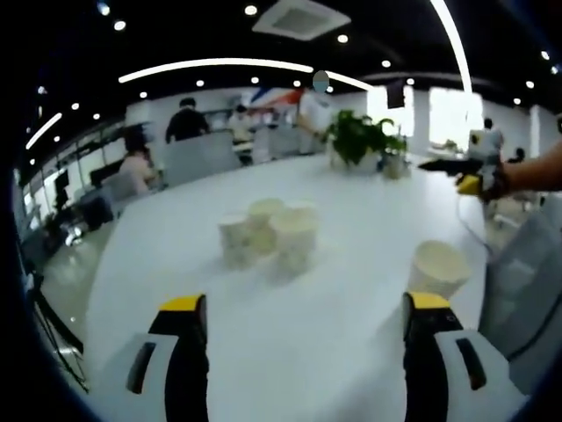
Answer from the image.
From where the picture was taken, the point at (418, 185) is about sixty-seven centimetres away.
Straight-line distance, the point at (418, 185) to the point at (295, 68): four hundred eight centimetres.
The point at (156, 291) lies at roughly twenty-three centimetres from the camera.
In terms of distance to the camera, between the point at (368, 215) and the point at (295, 68) the larger belongs to the point at (295, 68).
From the lens, the point at (450, 260) is about fifteen centimetres away.
Taking depth into account, the point at (450, 260) and the point at (254, 90) are five hundred thirty-two centimetres apart.
